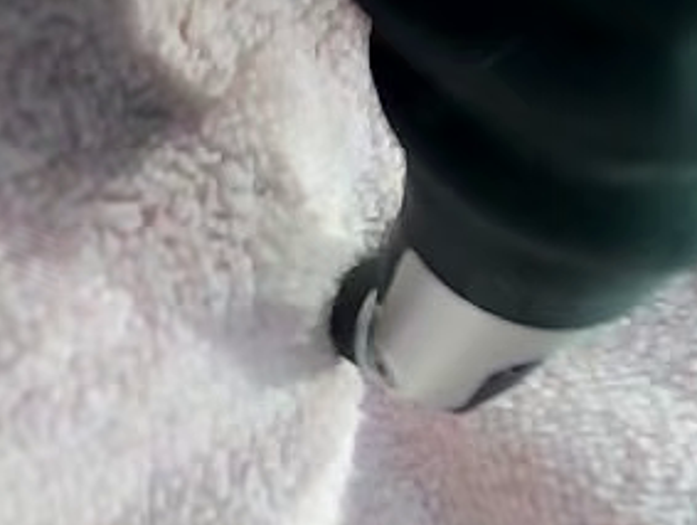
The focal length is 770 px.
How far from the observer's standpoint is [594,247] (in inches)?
2.83

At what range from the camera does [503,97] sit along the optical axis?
68 millimetres

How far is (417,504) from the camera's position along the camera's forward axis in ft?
0.411

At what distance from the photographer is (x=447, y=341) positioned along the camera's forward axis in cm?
9.2

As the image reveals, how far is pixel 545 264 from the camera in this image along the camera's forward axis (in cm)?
8.4

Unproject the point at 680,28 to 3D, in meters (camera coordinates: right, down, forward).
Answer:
(0.022, -0.016, 0.057)

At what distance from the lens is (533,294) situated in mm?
90

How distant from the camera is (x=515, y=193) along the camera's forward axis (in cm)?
7.3

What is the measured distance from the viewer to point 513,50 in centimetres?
6.4

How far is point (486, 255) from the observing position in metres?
0.089
